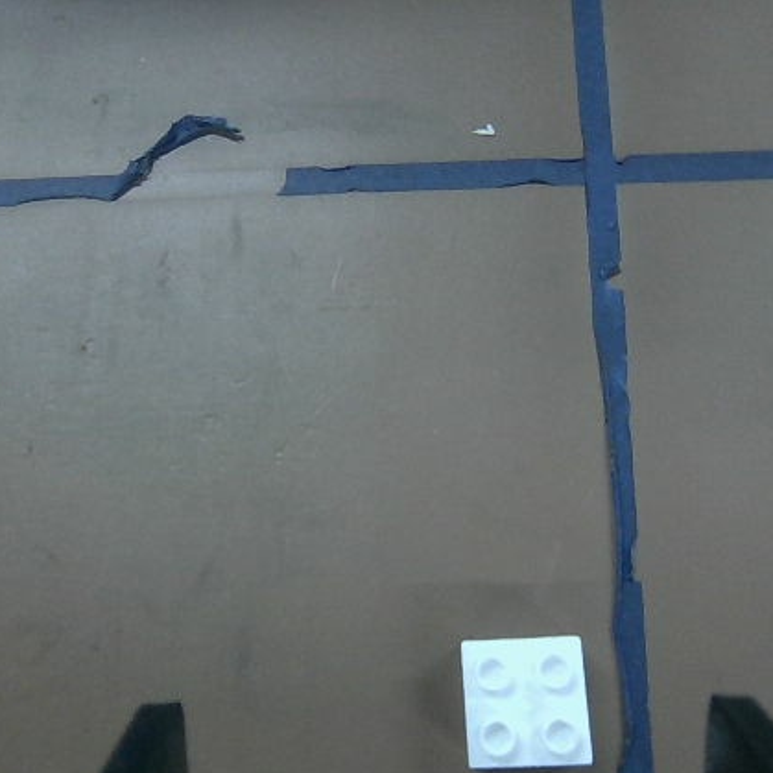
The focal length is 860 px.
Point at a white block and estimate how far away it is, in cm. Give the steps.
Pixel: (524, 683)
Edge pixels: (523, 639), (530, 766)
Apparent size = sqrt((530 - 523)^2 + (766 - 639)^2) = 127 px
True size ≈ 3.1 cm
Distance from the camera = focal length * true size / apparent size = 860 * 3.1 / 127 = 21.0 cm
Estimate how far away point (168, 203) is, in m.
0.291
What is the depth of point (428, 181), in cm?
28.4
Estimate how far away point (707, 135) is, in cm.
27.9
